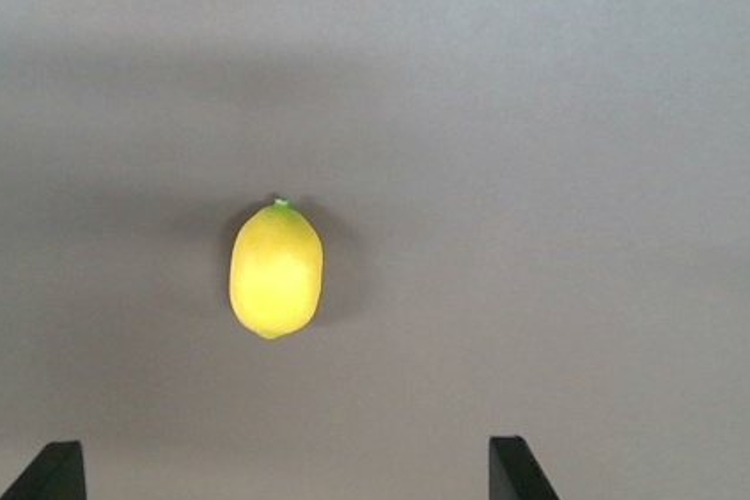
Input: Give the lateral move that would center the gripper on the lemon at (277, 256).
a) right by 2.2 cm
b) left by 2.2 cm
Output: b
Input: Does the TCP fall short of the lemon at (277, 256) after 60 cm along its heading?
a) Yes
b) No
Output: b
